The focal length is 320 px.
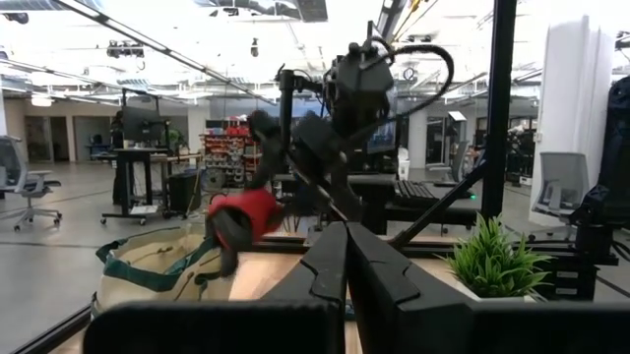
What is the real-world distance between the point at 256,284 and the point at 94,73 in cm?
553.1

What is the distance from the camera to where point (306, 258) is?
0.253ft

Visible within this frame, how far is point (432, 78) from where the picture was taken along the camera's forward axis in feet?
13.839

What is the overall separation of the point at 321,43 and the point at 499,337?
4.998 meters

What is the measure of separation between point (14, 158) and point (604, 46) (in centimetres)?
569.7

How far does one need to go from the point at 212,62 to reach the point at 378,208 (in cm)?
425.5

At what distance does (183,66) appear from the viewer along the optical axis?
4746 mm

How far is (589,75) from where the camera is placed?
2760mm

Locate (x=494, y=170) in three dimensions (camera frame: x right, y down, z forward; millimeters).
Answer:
(395, -21, 707)

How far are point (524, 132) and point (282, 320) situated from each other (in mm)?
4912

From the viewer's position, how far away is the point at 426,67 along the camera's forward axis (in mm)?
4177

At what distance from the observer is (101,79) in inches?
186.76

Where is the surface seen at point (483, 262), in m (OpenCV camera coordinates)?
(0.237, 0.118, 0.452)

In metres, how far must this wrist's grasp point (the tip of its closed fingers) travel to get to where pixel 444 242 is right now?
0.783

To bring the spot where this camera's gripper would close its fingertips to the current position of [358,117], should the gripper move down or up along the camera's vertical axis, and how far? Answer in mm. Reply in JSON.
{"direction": "up", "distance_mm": 91}

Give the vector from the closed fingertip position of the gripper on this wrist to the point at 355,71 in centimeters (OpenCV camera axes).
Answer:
(3.1, -13.7, 23.6)

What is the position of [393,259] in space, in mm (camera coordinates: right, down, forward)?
(18, 19, 76)

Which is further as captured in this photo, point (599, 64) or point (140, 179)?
point (140, 179)

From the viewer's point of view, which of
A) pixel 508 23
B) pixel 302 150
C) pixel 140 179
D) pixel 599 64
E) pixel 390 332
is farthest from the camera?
pixel 140 179

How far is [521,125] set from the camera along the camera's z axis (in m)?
4.112

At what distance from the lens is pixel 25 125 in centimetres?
475.3

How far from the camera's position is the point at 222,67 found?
4640 millimetres

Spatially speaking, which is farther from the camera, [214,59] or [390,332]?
[214,59]

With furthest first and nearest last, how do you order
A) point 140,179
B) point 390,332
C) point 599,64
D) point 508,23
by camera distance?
point 140,179 > point 599,64 > point 508,23 > point 390,332

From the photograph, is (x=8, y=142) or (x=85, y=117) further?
(x=85, y=117)

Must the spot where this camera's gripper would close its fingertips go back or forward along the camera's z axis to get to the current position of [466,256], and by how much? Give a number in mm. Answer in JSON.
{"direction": "forward", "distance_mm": 363}

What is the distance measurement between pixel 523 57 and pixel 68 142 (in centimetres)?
652.3
